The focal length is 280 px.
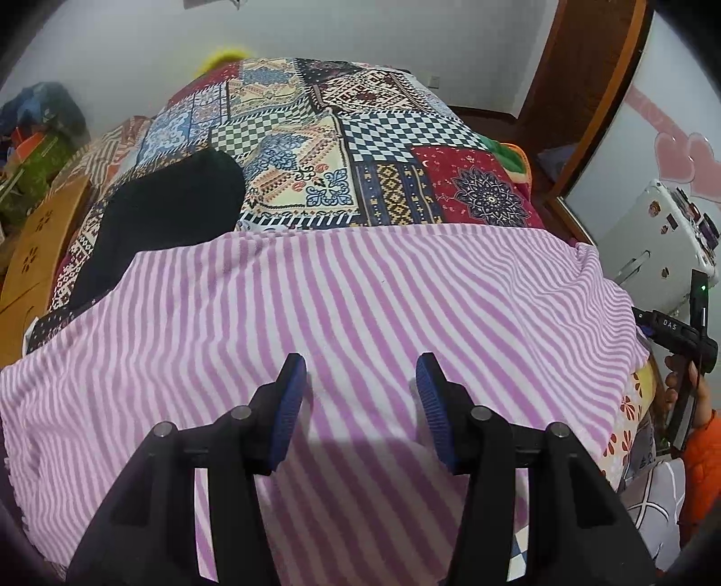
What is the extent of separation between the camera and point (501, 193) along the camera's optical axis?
0.339 metres

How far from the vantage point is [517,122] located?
168.1cm

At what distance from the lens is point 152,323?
0.171 metres

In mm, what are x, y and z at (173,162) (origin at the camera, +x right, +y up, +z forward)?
(-335, 229, 368)

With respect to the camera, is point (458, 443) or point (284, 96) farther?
point (284, 96)

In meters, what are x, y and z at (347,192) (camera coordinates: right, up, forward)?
(-0.016, 0.111, 0.296)

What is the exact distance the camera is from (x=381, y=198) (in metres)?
0.297

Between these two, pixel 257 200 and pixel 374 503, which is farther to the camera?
pixel 257 200

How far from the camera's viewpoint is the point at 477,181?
1.121 ft

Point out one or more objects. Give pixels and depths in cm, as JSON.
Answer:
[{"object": "striped pants", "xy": [343, 307], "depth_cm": 19.4}]

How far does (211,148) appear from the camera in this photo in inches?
14.61

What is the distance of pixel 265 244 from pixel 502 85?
7.494ft

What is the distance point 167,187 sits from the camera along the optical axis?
1.004ft

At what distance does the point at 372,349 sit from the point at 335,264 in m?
0.075

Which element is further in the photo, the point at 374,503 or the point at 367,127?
the point at 367,127

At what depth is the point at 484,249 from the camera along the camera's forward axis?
10.16 inches

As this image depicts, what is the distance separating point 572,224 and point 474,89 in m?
1.228

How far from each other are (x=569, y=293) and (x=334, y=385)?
0.271 m
